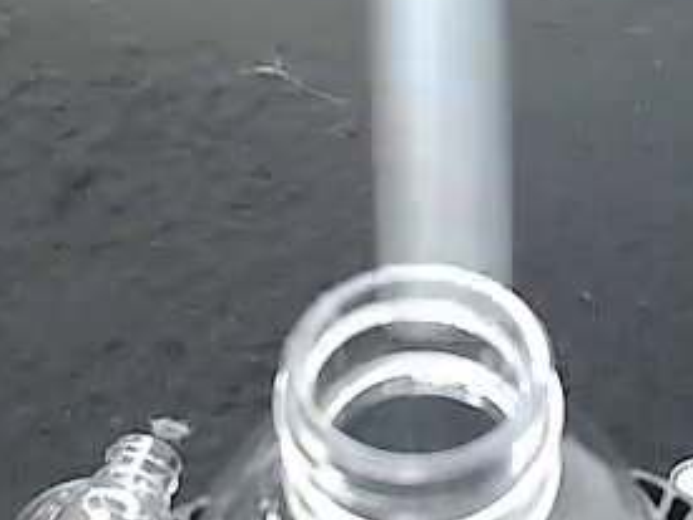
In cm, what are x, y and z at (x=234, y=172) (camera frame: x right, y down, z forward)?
(-3.8, -3.0, 39.6)

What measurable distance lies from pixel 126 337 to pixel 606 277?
149mm

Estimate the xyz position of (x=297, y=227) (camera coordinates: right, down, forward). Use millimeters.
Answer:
(-16, -11, 376)

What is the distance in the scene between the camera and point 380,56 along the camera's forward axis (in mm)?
452

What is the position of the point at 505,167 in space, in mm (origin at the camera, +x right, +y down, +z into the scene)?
(56, -33, 400)

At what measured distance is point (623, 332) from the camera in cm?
34.2

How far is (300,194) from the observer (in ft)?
1.274

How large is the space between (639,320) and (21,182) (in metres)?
0.206

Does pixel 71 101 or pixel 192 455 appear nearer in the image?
pixel 192 455

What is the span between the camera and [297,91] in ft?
1.416

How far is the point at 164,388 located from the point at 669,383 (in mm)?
146

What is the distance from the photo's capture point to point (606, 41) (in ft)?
1.491

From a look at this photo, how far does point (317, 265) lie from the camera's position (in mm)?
363

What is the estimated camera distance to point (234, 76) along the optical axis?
0.437 metres

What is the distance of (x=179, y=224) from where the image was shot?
1.233 ft

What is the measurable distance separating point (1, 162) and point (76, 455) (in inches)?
5.07

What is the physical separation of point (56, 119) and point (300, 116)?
8.5 cm

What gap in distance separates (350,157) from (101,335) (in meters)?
0.113

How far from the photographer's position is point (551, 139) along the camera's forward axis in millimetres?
410
